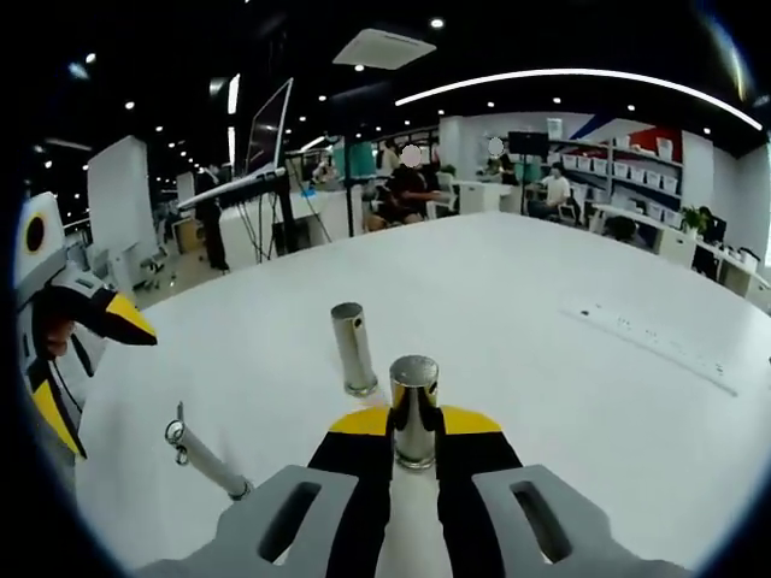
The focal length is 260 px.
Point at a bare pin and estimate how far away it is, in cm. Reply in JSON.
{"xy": [353, 348], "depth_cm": 15.2}
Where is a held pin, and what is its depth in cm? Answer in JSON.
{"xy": [415, 403], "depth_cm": 10.0}
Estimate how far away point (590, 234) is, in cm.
62.4
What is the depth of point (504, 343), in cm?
21.2
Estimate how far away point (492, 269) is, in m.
0.370
